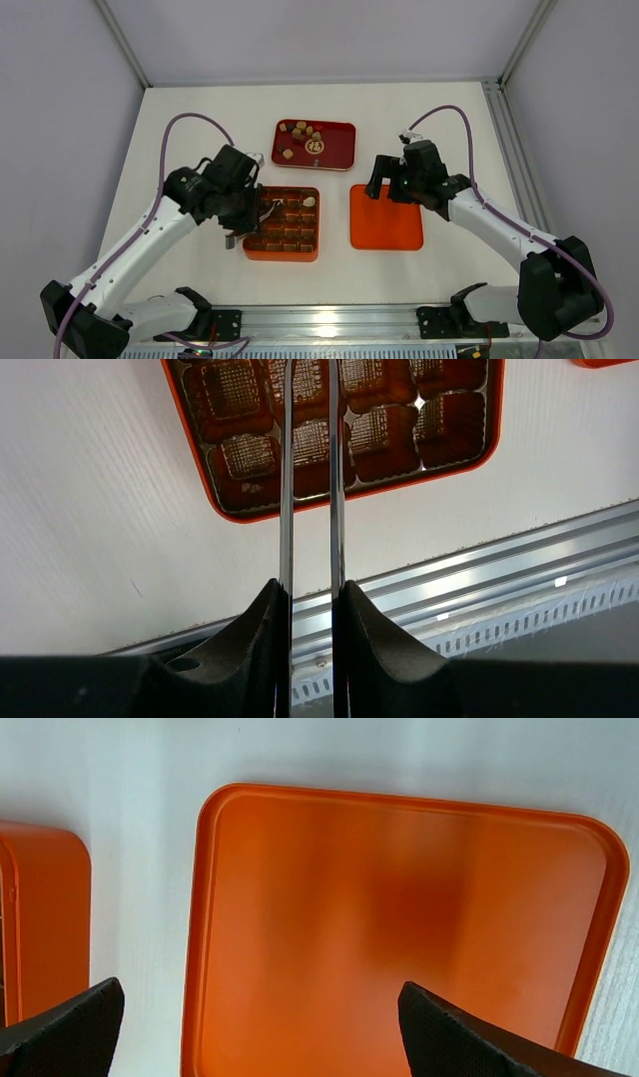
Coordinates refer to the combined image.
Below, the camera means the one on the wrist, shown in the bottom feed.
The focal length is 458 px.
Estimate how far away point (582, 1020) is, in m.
0.19
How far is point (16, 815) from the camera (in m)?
0.29
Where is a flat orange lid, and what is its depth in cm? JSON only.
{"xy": [395, 961], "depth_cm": 21.6}
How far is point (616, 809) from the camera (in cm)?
17.3
